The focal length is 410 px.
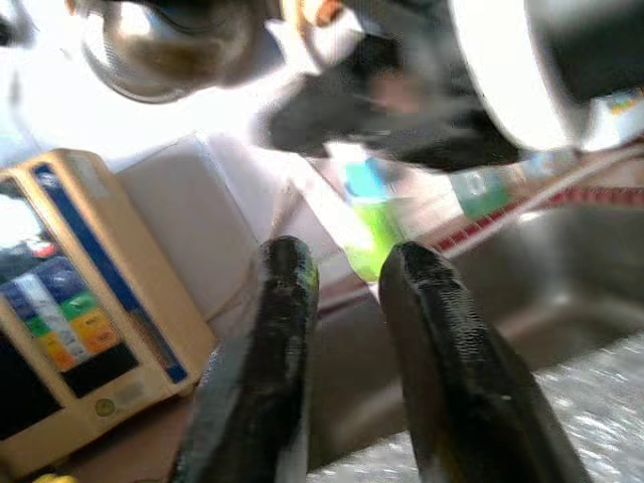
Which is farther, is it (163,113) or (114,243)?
(163,113)

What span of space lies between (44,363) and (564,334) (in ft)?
1.901

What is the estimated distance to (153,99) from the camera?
52.9 centimetres

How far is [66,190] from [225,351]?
407mm

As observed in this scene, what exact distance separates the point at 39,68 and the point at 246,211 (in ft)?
1.071

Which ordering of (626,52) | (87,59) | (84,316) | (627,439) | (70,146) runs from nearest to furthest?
(626,52) → (627,439) → (84,316) → (87,59) → (70,146)

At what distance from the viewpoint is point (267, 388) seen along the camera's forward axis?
6.1cm

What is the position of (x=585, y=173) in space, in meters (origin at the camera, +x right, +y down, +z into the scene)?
(0.318, -0.083, 0.491)

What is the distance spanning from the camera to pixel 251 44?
0.551 metres

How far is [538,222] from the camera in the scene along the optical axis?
1.622ft

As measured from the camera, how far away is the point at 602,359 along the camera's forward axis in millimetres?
159

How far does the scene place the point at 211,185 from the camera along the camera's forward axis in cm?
56.8

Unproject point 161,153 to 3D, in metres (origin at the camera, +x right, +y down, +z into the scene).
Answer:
(-0.227, -0.121, 0.558)

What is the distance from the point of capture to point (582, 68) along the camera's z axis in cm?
9.1

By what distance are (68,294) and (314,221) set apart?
1.031ft

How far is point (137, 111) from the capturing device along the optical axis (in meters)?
0.549

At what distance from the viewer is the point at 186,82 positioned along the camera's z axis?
49.2 cm

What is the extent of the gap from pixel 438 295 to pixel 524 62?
0.190 feet

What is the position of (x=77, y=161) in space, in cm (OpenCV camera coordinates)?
(-25.6, -8.2, 41.5)

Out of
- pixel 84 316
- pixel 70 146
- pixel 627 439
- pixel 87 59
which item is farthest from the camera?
pixel 70 146

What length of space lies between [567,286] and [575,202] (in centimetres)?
11.2

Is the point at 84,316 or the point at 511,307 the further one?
the point at 511,307

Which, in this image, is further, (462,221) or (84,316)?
(462,221)
